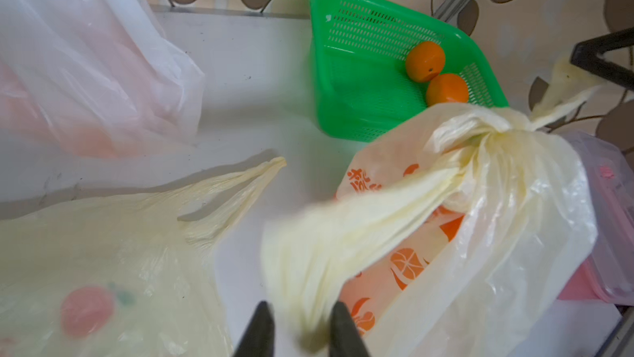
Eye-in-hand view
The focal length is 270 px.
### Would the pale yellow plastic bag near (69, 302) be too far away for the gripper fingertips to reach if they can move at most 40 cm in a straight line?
no

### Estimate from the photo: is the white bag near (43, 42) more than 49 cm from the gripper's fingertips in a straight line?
no

